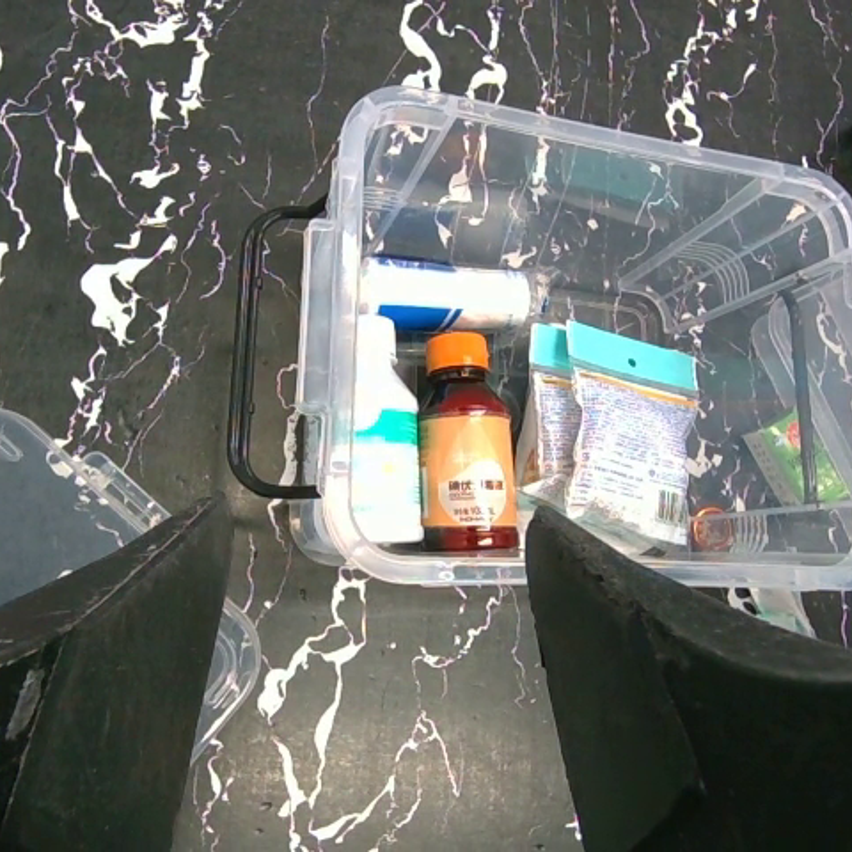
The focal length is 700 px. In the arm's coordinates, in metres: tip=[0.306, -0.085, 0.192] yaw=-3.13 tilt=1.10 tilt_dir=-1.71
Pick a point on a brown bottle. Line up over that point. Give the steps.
Brown bottle: pixel (464, 418)
Spot straight below the gripper: (323, 534)
Offset right in the picture ≈ 0.075 m
Offset up in the picture ≈ 0.056 m
Picture right, in the arm's axes = (cos(yaw), sin(yaw)) = (cos(-3.13), sin(-3.13)) = (-1.000, -0.012)
Picture up, in the arm's axes = (-sin(yaw), cos(yaw)) = (0.012, -1.000)
Move = offset right × picture right + offset up × picture up = 0.075 × (-1.000, -0.012) + 0.056 × (0.012, -1.000) = (-0.074, -0.057) m
Goal = tip + move = (0.306, -0.085) + (-0.074, -0.057) = (0.232, -0.142) m
Distance to move = √((-0.074)² + (-0.057)²) = 0.093 m
Already lined up (within 0.02 m)? 0.093 ≥ 0.02, so no
